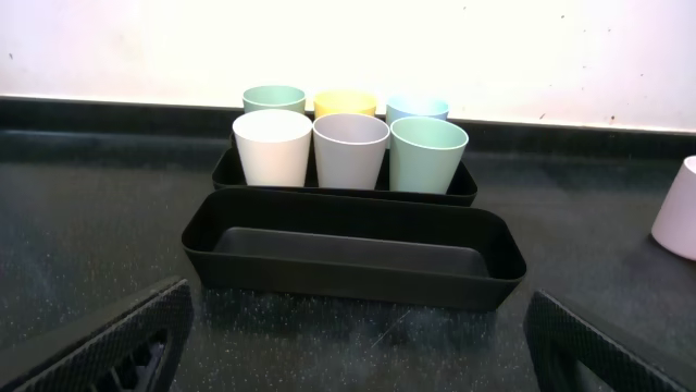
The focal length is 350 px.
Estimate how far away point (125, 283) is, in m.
0.276
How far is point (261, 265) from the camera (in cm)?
25.7
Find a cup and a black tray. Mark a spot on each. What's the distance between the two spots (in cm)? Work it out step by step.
Cup: pixel (414, 164), depth ≈ 32.5 cm
Black tray: pixel (330, 245), depth ≈ 32.7 cm
Difference in the image plane ≈ 10.8 cm
Depth difference = 32.7 − 32.5 = 0.2 cm
Distance = √(difference in the image plane² + depth difference²) = √(10.8² + 0.2²) = 10.8 cm
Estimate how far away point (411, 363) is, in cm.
23.0
